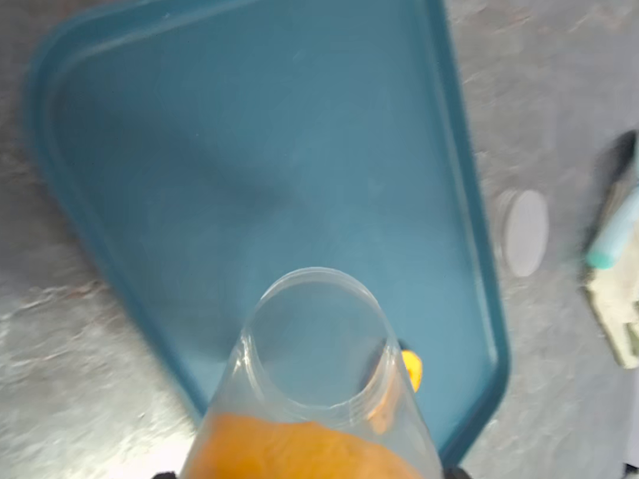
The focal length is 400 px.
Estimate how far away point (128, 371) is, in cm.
15.2
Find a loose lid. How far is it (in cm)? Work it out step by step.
Pixel: (526, 235)
Edges: (522, 190), (522, 277)
Span in the image = 277 - 190 = 87 px
Physical span ≈ 6.9 cm
Depth = focal length · physical span / span in the image = 400 · 6.9 / 87 = 31.7 cm
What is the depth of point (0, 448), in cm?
13.1
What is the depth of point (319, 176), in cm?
19.3
